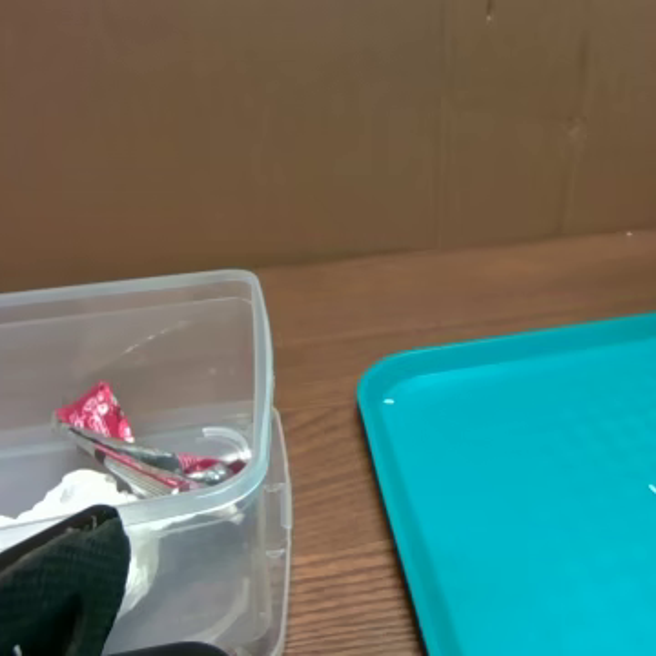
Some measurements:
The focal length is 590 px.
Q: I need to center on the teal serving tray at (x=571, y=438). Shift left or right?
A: Right
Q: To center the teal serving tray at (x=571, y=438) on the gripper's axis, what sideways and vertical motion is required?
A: Right by 9.8 cm and down by 14.9 cm
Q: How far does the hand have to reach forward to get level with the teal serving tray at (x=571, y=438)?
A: 22.8 cm
